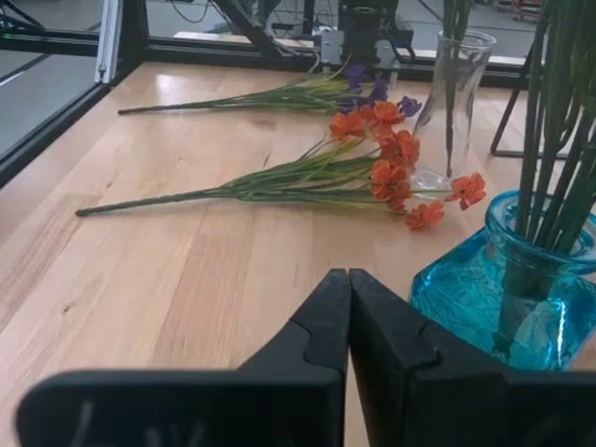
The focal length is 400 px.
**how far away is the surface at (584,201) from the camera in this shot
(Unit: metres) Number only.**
0.143

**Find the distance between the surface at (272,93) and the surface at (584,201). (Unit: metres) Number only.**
0.446

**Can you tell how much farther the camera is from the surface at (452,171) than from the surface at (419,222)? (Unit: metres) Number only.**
0.070

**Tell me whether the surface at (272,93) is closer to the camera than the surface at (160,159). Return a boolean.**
False

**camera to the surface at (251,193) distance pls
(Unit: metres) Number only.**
0.370

